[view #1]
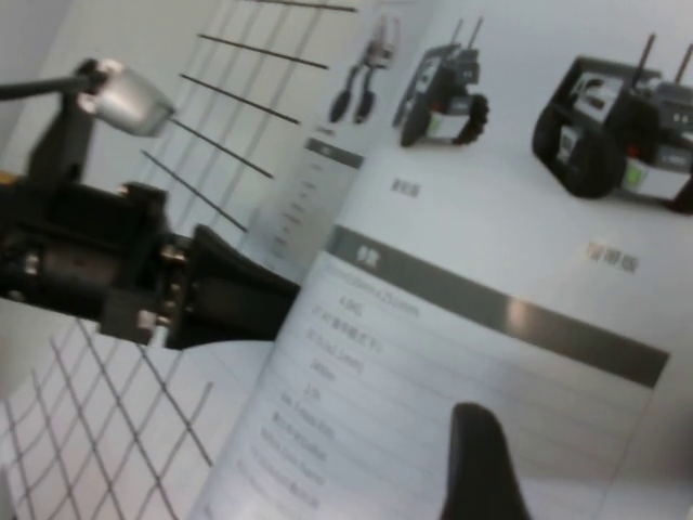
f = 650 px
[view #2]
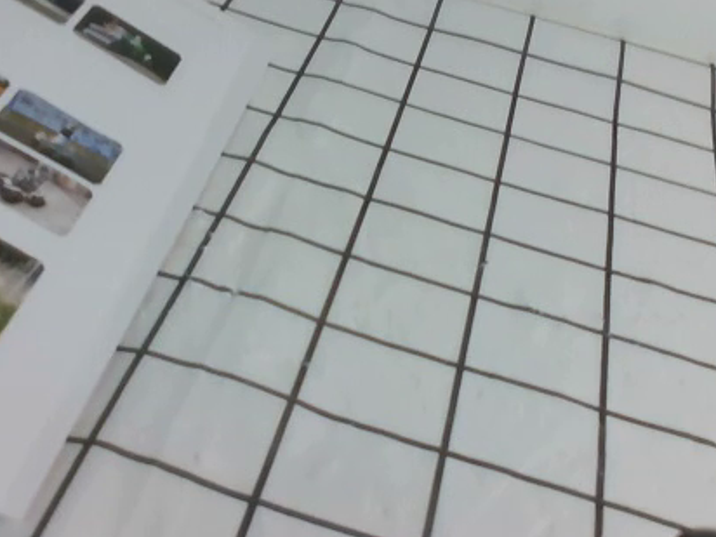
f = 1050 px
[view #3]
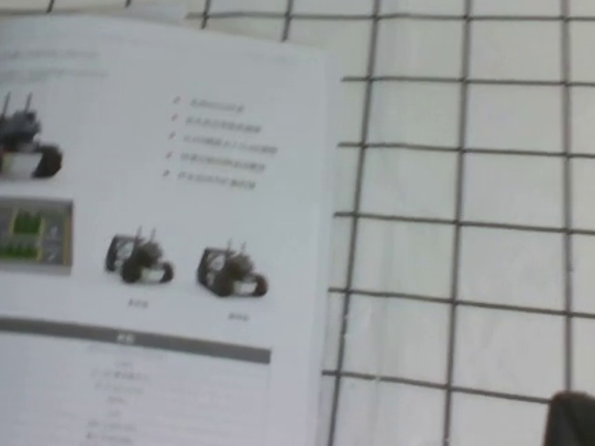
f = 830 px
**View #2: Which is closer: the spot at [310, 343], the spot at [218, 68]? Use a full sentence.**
Of the spot at [310, 343] and the spot at [218, 68], the camera is closer to the spot at [310, 343].

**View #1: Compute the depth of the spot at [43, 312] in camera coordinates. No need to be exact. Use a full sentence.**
The z-distance from the camera to the spot at [43, 312] is 69 cm.

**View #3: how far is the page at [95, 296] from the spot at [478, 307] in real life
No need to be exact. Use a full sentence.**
Taking depth into account, the spot at [478, 307] and the page at [95, 296] are 18 cm apart.

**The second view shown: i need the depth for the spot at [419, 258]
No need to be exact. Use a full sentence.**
The range from the camera to the spot at [419, 258] is 40 cm.

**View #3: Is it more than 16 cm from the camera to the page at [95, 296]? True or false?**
True.

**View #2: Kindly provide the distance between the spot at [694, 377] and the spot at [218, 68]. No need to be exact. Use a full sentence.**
Going straight from the spot at [694, 377] to the spot at [218, 68] covers 23 cm.

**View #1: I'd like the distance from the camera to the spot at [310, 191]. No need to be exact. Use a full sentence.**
The photo places the spot at [310, 191] at a depth of 42 cm.

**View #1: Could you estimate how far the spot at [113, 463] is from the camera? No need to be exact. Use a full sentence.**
From the lens, the spot at [113, 463] is about 47 cm away.

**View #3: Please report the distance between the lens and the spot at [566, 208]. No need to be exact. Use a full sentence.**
The spot at [566, 208] is at a depth of 41 cm.

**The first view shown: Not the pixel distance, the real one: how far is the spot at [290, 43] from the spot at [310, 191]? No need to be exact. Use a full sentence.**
Going straight from the spot at [290, 43] to the spot at [310, 191] covers 17 cm.

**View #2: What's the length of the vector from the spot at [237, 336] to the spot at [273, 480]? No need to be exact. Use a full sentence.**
Going straight from the spot at [237, 336] to the spot at [273, 480] covers 6 cm.

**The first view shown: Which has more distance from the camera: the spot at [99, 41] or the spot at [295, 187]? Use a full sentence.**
Measured from the camera, the farther of the spot at [295, 187] and the spot at [99, 41] is the spot at [99, 41].

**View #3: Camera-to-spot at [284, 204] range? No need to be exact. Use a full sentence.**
In camera coordinates, the spot at [284, 204] has a depth of 42 cm.

